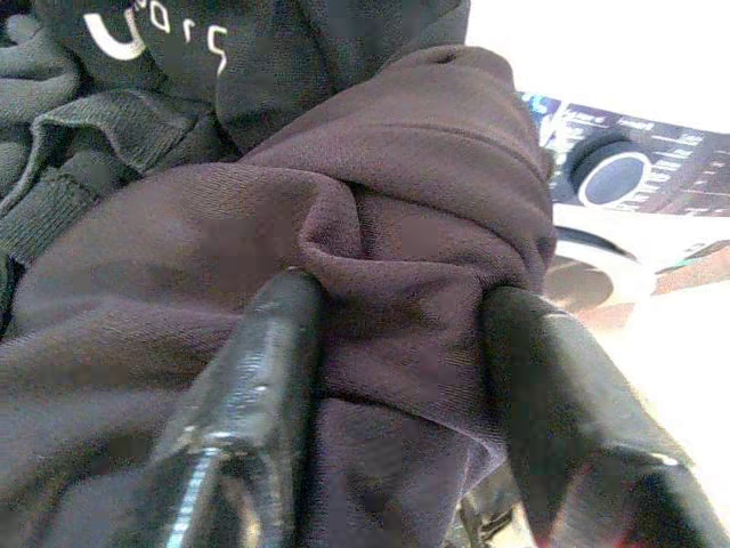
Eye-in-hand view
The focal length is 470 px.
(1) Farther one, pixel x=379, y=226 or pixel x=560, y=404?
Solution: pixel x=379, y=226
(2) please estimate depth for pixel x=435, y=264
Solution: 90 millimetres
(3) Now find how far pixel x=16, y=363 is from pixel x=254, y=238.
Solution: 52 millimetres
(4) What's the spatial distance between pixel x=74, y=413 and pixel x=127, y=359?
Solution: 13 millimetres
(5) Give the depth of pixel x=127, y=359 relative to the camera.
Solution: 89 millimetres
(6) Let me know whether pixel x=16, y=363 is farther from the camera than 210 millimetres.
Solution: no
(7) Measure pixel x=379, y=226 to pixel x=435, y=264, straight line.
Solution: 16 millimetres
